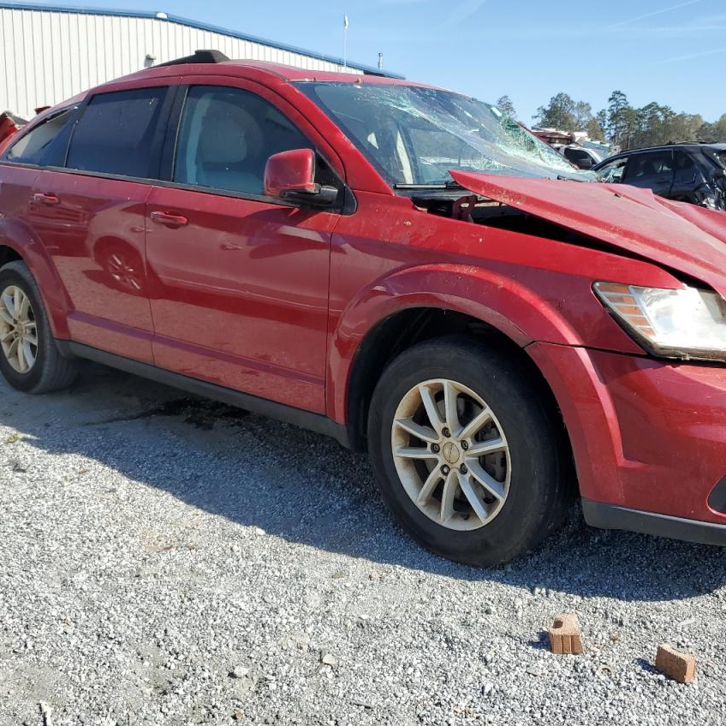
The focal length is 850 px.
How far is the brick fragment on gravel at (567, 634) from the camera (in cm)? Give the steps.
Opposite edges: (565, 613), (565, 654)
Actual size ~ 11.7 cm
Size in pixels = 654 - 613 = 41 px
Distance = focal length * actual size / size in pixels = 850 * 11.7 / 41 = 242.6 cm
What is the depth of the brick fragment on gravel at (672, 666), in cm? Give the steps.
Opposite edges: (654, 656), (695, 673)
Actual size ~ 12.2 cm
Size in pixels = sqrt((695 - 654)**2 + (673 - 656)**2) = 44 px
Distance = focal length * actual size / size in pixels = 850 * 12.2 / 44 = 235.7 cm
